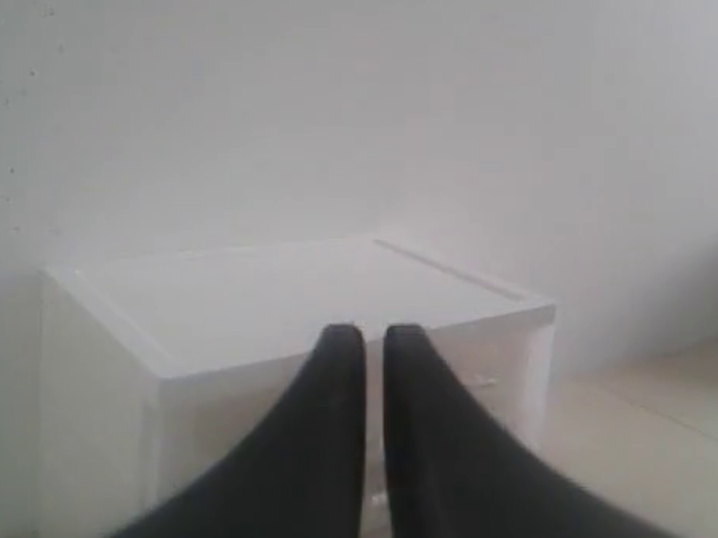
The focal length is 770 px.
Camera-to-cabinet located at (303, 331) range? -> Roughly 0.542 m
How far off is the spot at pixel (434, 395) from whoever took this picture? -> Roughly 0.090 m
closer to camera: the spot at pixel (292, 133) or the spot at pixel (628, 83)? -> The spot at pixel (292, 133)
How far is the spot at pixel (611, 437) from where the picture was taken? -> Roughly 0.893 m
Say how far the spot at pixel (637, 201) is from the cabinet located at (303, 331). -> Roughly 0.663 m
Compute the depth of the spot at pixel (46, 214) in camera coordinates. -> Roughly 0.619 m
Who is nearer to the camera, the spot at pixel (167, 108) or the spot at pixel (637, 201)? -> The spot at pixel (167, 108)
